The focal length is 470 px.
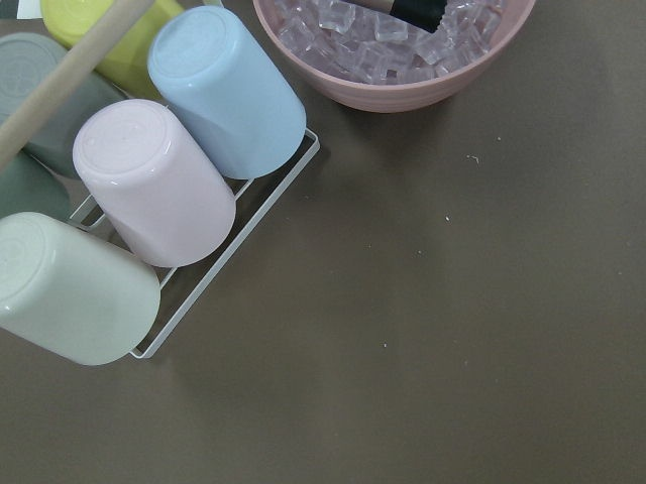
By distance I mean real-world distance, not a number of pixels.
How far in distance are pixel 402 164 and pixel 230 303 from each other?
0.605ft

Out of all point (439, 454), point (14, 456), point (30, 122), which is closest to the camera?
point (30, 122)

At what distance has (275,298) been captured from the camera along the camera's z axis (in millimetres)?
383

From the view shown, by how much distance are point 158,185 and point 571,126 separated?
32.8 cm

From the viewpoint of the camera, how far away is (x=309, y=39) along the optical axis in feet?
1.187

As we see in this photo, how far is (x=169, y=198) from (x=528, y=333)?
272 millimetres

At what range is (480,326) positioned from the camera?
357 millimetres

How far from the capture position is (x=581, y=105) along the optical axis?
389mm

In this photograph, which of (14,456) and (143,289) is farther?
(14,456)

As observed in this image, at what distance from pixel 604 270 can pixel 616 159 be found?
92 mm

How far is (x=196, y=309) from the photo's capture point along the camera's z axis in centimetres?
39.0

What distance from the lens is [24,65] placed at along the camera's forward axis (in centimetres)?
26.8

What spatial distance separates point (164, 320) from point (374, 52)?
27.5cm

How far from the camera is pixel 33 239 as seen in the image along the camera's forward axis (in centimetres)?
23.6

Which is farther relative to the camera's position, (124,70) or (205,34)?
(124,70)

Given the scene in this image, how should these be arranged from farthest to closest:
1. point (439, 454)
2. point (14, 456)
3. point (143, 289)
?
point (14, 456)
point (439, 454)
point (143, 289)

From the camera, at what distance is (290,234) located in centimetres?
39.5

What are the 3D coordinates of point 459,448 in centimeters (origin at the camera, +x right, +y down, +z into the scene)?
(9.8, 14.7, 33.9)

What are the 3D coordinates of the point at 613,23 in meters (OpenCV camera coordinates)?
(0.250, -0.191, 0.403)

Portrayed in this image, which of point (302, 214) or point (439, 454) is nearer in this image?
point (439, 454)

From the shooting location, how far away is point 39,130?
283 mm

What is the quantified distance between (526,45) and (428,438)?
0.337 m

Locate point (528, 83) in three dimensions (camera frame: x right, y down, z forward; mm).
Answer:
(175, -138, 400)
